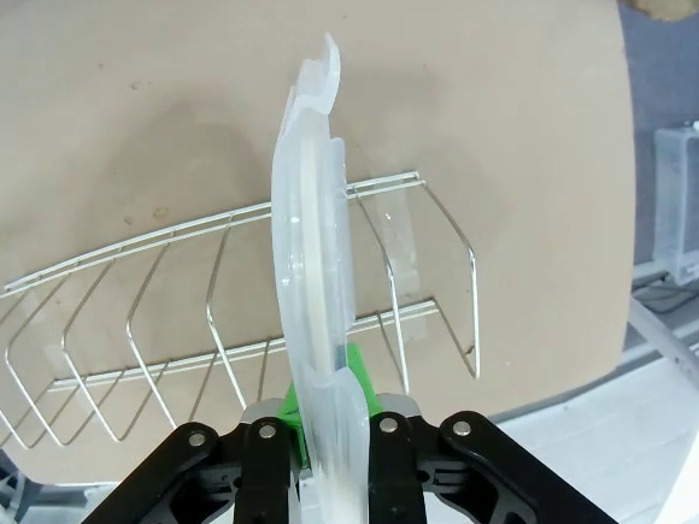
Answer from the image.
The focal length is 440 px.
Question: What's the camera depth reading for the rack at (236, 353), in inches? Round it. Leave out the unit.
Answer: 11

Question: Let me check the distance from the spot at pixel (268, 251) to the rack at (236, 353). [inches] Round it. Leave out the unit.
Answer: 3

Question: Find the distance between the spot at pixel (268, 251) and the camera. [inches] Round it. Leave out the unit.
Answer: 10

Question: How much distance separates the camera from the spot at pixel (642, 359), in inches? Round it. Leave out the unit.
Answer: 58

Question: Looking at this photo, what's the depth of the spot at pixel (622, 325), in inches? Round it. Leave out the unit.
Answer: 12

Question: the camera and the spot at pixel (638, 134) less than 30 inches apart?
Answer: no

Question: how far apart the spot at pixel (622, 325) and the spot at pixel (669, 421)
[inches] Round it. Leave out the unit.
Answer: 55

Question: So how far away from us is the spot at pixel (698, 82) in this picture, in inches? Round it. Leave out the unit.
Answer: 42

